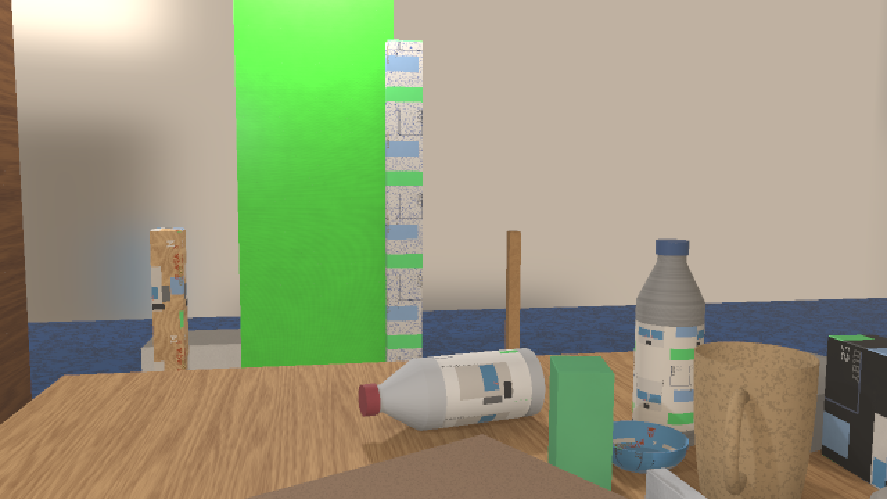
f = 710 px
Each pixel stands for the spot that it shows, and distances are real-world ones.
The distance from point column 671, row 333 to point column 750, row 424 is 14cm.
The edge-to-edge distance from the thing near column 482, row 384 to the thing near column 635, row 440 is 8cm.
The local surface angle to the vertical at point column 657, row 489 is 1°.
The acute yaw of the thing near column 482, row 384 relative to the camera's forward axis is 68°.
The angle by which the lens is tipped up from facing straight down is 85°.
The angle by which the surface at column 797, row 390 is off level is 89°.
